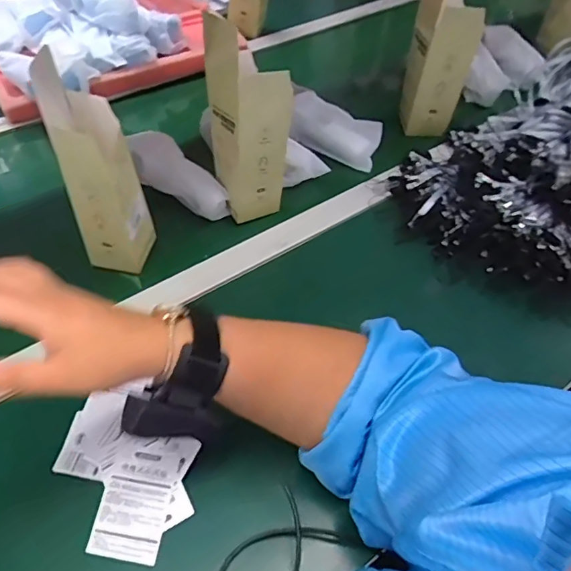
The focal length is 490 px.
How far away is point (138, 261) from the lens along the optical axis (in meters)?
0.559

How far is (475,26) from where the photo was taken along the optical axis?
2.073ft

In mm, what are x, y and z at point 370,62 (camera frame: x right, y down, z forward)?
(230, -603, 1313)

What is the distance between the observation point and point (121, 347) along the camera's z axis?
12.07 inches

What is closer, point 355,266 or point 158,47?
point 355,266

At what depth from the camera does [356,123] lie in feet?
2.332

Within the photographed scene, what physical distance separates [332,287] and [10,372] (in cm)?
49.8

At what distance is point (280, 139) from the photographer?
0.553m

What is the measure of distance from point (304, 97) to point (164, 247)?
1.010 ft

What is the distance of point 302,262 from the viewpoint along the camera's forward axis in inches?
28.81

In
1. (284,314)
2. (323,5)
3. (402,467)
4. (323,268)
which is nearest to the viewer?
(402,467)

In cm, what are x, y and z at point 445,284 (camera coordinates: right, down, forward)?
(18.5, -0.2, 58.1)

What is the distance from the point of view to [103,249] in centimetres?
53.3

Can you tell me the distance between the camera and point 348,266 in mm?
681

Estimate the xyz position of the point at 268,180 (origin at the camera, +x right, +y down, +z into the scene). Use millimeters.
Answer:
(-21, -129, 591)

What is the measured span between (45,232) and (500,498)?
31.24 inches

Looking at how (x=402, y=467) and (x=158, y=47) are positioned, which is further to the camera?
(x=158, y=47)

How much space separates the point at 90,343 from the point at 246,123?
1.059 ft

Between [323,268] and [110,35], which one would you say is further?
[110,35]

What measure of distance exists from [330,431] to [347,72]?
1.221 m

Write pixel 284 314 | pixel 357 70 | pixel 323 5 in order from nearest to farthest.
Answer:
1. pixel 284 314
2. pixel 357 70
3. pixel 323 5

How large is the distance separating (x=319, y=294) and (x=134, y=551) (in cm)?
44.4

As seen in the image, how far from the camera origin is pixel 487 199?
1.964 ft
